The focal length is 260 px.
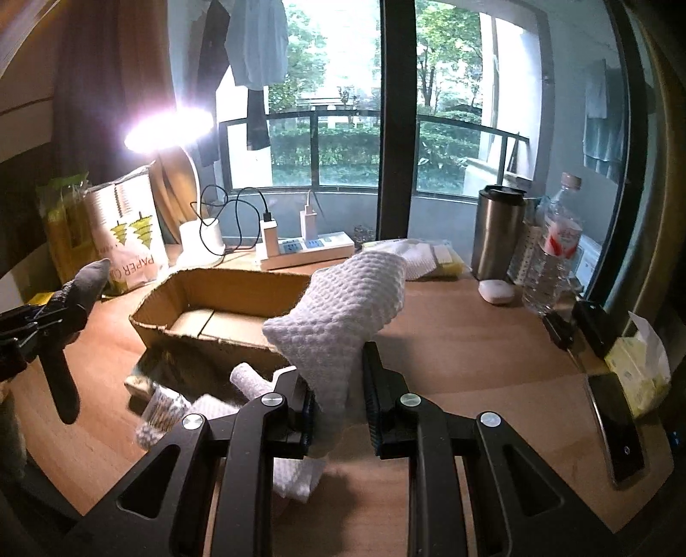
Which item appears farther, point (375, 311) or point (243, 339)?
point (243, 339)

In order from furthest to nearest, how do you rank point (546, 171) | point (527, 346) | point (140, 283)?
point (546, 171)
point (140, 283)
point (527, 346)

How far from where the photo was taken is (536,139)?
1.393 m

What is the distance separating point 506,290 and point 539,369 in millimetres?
153

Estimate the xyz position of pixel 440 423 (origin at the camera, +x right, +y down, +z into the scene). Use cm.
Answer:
(2.9, 4.2, 6.4)

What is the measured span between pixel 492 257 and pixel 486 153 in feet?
6.187

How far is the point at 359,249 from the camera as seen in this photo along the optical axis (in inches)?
21.17

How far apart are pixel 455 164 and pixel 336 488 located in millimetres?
2183

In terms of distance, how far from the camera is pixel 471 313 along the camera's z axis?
0.358m

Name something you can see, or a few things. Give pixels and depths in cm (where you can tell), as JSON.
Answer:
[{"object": "steel tumbler", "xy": [497, 232], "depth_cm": 38.1}, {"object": "grey cloth", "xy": [92, 274]}, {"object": "power strip", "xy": [309, 249], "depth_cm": 49.6}, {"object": "white textured cloth", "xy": [343, 309], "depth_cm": 9.7}]

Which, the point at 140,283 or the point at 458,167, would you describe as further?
the point at 458,167

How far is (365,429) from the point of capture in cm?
22.1

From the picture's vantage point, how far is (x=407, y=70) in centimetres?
41.6

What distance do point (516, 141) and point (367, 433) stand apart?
2.424 m

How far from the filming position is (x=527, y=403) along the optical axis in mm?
215

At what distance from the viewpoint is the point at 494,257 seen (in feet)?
1.320

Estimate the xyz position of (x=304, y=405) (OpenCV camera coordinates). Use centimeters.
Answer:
(-1.1, 4.1, 7.8)

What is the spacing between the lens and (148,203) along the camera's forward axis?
1.264ft
